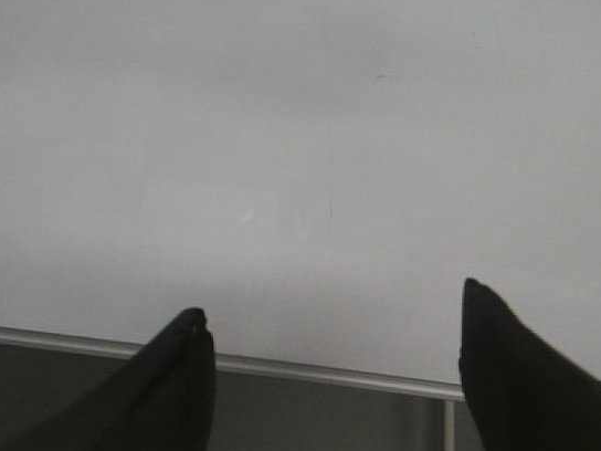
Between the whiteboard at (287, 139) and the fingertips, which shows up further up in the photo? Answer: The whiteboard at (287, 139) is further up in the photo.
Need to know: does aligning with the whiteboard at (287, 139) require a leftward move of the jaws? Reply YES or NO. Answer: YES.
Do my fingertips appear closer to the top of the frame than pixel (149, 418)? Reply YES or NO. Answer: YES.
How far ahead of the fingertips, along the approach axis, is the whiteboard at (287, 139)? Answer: Around 0.226 metres to go.
